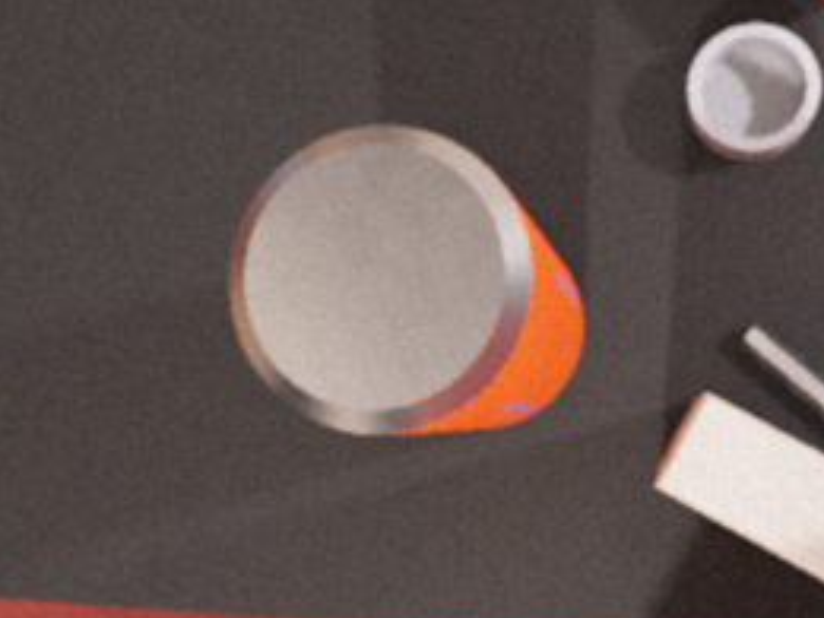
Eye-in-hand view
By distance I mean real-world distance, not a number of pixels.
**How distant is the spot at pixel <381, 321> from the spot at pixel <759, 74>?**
Approximately 0.17 m.

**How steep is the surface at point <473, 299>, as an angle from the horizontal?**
Approximately 0°.

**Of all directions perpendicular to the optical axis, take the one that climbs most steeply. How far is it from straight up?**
Approximately 78°.

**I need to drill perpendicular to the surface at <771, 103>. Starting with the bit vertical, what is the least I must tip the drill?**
Approximately 0°.

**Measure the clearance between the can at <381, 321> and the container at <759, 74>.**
Approximately 0.05 m.

